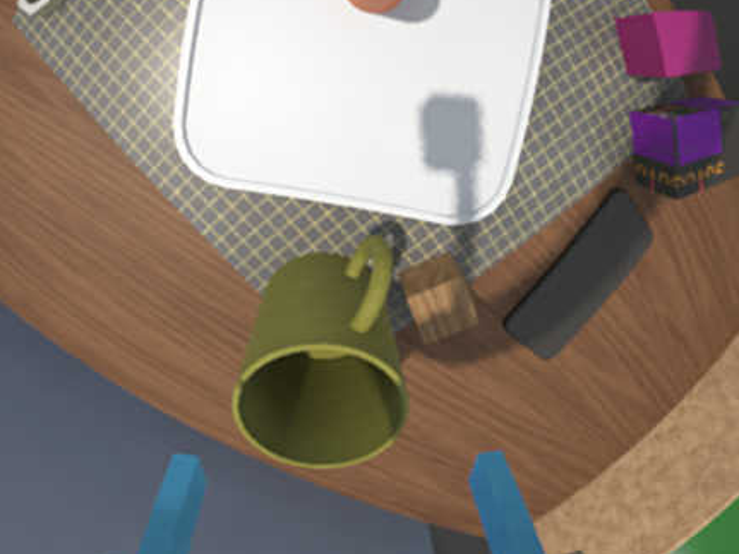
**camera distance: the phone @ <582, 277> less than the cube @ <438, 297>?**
nope

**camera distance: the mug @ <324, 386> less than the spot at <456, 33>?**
nope

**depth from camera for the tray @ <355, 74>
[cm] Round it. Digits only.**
22

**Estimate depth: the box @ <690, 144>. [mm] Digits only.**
204

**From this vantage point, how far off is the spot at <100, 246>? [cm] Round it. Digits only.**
25

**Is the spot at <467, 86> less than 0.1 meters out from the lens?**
nope

